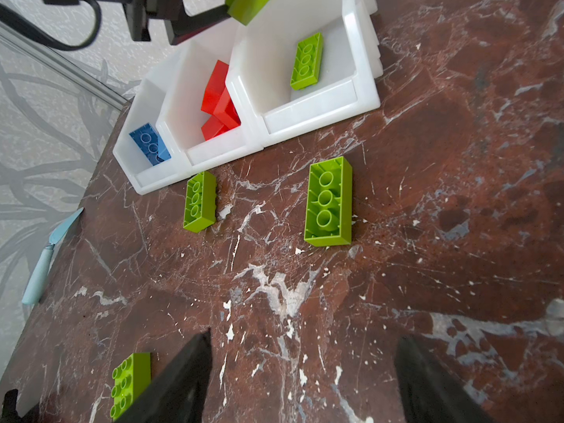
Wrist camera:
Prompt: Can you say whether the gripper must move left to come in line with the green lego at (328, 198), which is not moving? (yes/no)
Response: no

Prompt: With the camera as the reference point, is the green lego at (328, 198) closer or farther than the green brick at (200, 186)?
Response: closer

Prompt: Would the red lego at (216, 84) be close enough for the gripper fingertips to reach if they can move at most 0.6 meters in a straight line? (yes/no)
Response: yes

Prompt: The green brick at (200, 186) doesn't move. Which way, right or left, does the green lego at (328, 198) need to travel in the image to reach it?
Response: left

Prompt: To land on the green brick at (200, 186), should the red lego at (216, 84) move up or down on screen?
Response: down

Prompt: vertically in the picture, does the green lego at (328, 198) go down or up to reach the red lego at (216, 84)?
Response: up

